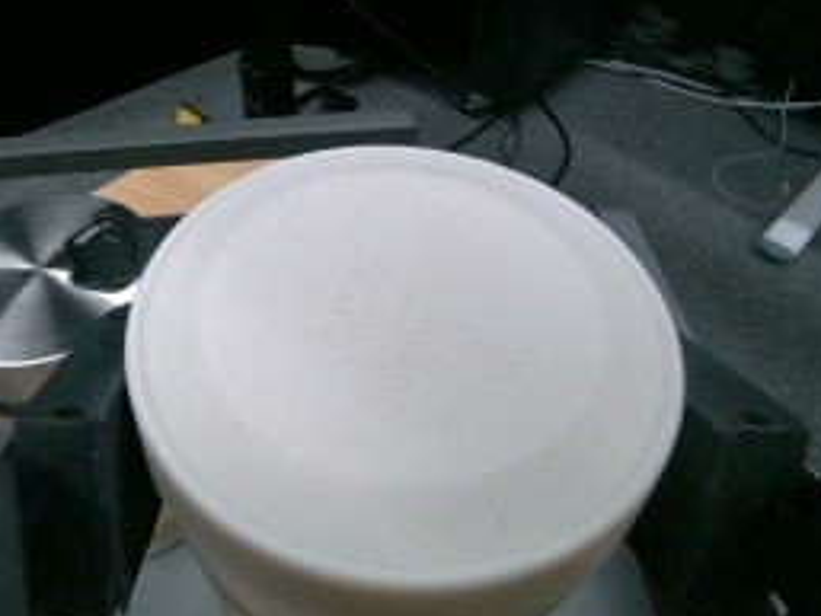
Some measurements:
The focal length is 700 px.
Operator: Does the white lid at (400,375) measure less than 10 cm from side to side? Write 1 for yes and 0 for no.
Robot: 1
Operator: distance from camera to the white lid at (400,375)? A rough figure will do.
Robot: 7 cm
